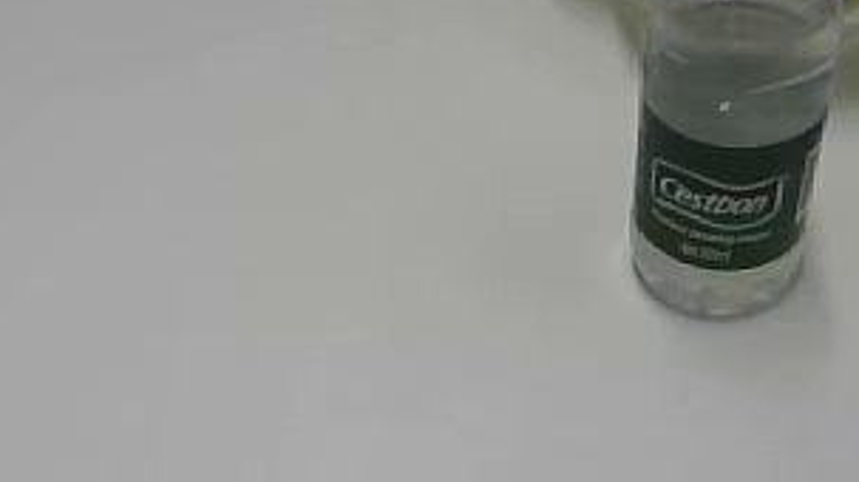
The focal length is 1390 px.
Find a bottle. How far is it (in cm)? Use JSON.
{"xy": [744, 15], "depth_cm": 39.2}
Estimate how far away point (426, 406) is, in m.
0.451
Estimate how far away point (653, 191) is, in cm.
44.9
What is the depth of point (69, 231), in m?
0.506
